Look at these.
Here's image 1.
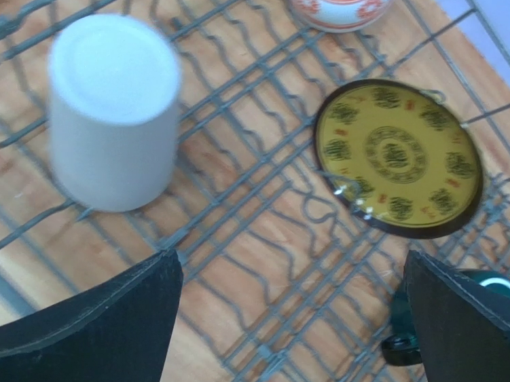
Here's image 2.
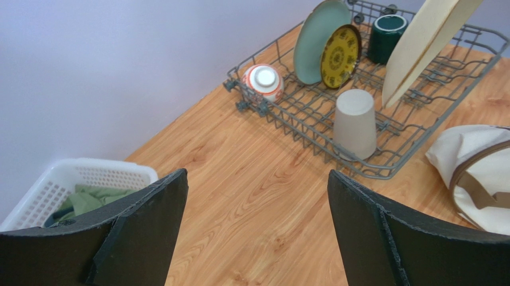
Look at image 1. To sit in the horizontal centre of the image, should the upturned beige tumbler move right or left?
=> Right.
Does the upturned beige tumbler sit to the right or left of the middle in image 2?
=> Right.
